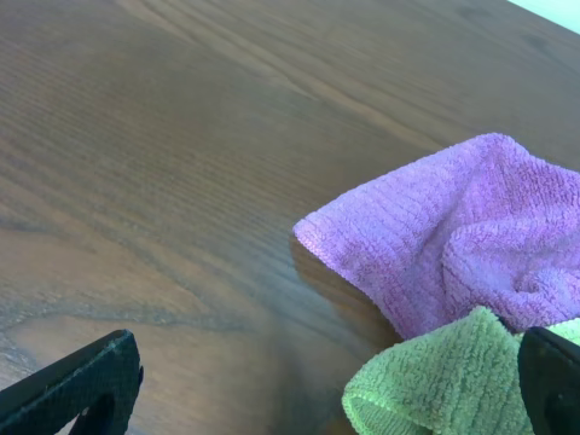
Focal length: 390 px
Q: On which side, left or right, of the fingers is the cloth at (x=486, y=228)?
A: right
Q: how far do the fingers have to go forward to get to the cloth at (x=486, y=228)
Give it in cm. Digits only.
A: 12.5
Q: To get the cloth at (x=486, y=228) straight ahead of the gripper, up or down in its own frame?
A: down
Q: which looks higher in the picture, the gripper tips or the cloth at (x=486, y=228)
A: the cloth at (x=486, y=228)
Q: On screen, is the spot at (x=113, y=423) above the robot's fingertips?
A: no
